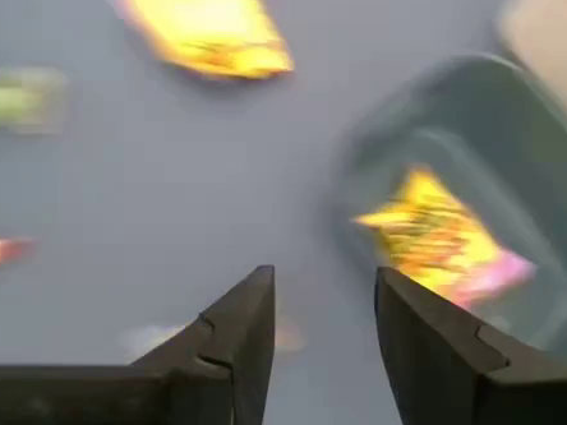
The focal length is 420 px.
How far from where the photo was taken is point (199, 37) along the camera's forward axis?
0.215 metres

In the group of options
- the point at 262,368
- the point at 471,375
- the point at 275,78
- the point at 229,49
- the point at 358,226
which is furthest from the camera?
the point at 275,78

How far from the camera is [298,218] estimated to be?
22.4 centimetres

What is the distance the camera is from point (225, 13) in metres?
0.222

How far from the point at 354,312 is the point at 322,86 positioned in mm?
129

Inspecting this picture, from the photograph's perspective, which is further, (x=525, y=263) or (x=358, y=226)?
(x=525, y=263)

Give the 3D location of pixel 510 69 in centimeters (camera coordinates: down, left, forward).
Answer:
(-6.5, -10.3, 18.5)

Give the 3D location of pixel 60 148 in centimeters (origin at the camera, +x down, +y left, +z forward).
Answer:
(-3.4, 12.0, 22.4)

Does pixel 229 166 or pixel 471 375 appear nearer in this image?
pixel 471 375

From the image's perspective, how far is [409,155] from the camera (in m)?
0.233

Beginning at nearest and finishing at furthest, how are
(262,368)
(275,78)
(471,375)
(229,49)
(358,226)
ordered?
(471,375), (262,368), (358,226), (229,49), (275,78)

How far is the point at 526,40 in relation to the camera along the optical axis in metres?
0.241

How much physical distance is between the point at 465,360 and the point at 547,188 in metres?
0.185

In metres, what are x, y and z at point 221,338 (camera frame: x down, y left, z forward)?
(0.020, 0.010, 0.066)

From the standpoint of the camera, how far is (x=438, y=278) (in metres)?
0.191

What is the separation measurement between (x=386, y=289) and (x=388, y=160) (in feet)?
0.494

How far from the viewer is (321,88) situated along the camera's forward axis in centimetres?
24.0

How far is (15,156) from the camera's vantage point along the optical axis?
0.221 metres

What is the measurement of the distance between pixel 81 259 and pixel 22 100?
0.092m

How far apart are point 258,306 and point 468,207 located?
0.604 ft

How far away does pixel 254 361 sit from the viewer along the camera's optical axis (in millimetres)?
74

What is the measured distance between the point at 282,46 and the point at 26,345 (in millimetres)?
210

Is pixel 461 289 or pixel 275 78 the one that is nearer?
pixel 461 289
